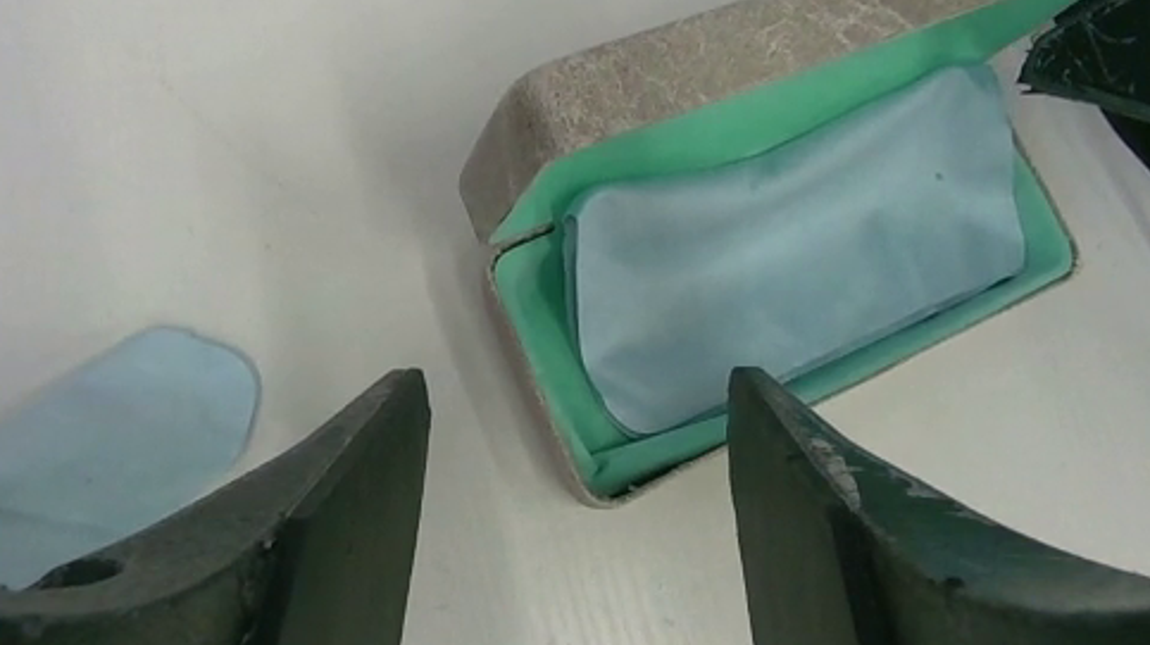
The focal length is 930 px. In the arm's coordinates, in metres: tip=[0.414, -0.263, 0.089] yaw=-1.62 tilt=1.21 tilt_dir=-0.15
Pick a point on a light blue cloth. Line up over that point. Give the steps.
Light blue cloth: at (777, 260)
Where the gripper would land: (494, 449)
Gap right in the picture ≈ 0.075 m
Gap up in the picture ≈ 0.053 m
Picture right, in the arm's axes = (cos(yaw), sin(yaw)) = (cos(-1.62), sin(-1.62)) = (-0.049, -0.999)
Picture up, in the arm's axes = (-sin(yaw), cos(yaw)) = (0.999, -0.049)
Move = gap right × picture right + gap up × picture up = 0.075 × (-0.049, -0.999) + 0.053 × (0.999, -0.049) = (0.049, -0.078) m
New position = tip + move = (0.414, -0.263) + (0.049, -0.078) = (0.463, -0.341) m
Length of the move = √(0.049² + (-0.078)²) = 0.092 m
Lined up to begin with (within 0.02 m)? 0.092 ≥ 0.02, so no
